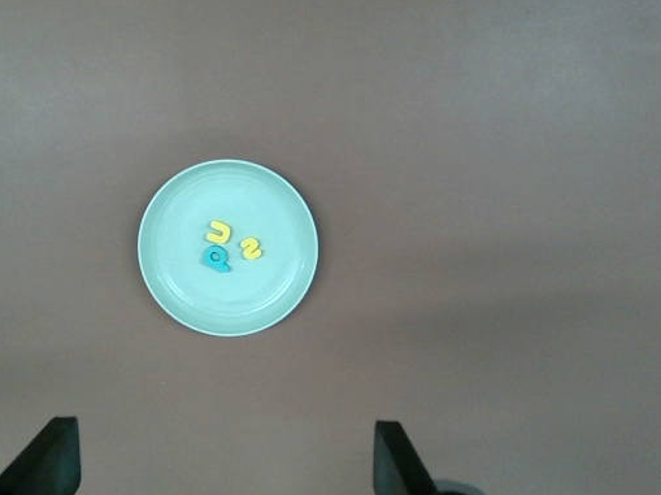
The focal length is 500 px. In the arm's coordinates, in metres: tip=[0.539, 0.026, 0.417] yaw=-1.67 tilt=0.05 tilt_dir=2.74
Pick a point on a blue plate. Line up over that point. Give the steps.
Blue plate: at (225, 289)
Spot straight below the gripper: (255, 244)
Gap right in the picture ≈ -0.036 m
Gap up in the picture ≈ -0.052 m
Picture right, in the arm's axes = (cos(yaw), sin(yaw)) = (cos(-1.67), sin(-1.67)) = (-0.099, -0.995)
Picture up, in the arm's axes = (-sin(yaw), cos(yaw)) = (0.995, -0.099)
Move = gap right × picture right + gap up × picture up = -0.036 × (-0.099, -0.995) + (-0.052) × (0.995, -0.099) = (-0.048, 0.041) m
Goal = tip + move = (0.539, 0.026) + (-0.048, 0.041) = (0.491, 0.067) m
Distance to move = √((-0.048)² + 0.041²) = 0.063 m
Already lined up (within 0.02 m)? 0.063 ≥ 0.02, so no
